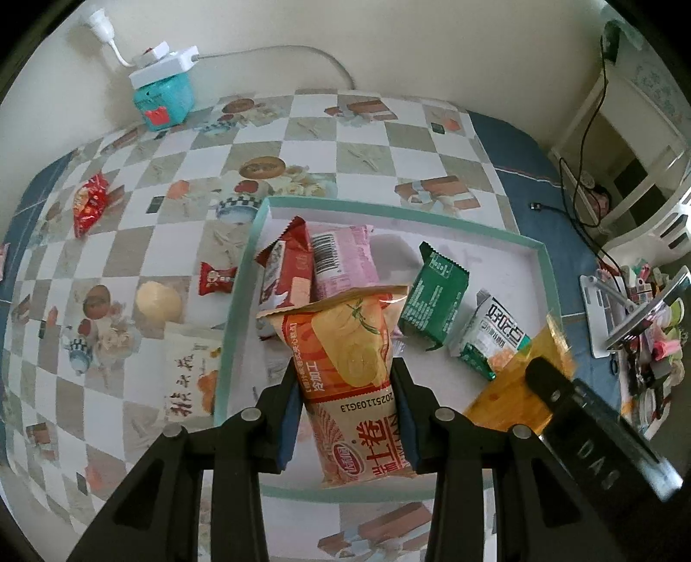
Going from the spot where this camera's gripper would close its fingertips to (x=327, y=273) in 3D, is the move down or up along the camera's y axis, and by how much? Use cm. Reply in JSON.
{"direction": "up", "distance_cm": 5.1}

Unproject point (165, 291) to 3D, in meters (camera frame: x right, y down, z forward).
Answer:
(-0.147, -0.005, 0.182)

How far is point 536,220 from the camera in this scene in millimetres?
278

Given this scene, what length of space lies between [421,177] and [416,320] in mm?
183

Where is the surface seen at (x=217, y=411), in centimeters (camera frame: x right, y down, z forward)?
(-8.5, 7.6, 15.1)

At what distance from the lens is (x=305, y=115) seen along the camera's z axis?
0.305 meters

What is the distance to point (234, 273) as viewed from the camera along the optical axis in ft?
0.679

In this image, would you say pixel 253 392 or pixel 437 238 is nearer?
pixel 253 392

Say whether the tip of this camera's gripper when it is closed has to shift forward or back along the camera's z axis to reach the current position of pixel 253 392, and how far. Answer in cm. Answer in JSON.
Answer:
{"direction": "forward", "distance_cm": 4.6}

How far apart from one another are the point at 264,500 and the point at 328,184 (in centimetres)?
29.7

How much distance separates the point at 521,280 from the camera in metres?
0.239

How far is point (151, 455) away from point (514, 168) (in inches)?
18.76

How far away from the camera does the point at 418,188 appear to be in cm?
26.7

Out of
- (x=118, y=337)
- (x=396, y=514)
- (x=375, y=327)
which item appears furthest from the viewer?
(x=118, y=337)

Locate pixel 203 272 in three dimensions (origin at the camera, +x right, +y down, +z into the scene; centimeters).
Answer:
(-11.6, -2.1, 19.7)

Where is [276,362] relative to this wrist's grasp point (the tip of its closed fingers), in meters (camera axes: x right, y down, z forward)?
(-0.050, 0.014, 0.060)

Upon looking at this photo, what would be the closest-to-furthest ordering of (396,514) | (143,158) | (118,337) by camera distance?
(396,514) < (118,337) < (143,158)

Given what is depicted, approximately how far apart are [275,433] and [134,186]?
0.365 meters

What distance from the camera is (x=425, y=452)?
0.063 metres

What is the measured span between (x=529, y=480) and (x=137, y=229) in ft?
1.170

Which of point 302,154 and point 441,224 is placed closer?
point 441,224

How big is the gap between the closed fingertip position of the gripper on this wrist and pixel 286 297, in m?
0.062

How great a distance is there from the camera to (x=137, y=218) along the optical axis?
0.755 feet

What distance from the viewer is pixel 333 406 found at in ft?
0.304

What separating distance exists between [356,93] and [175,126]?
295mm

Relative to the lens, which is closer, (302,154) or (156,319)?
(156,319)

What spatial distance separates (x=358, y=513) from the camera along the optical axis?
0.157 metres
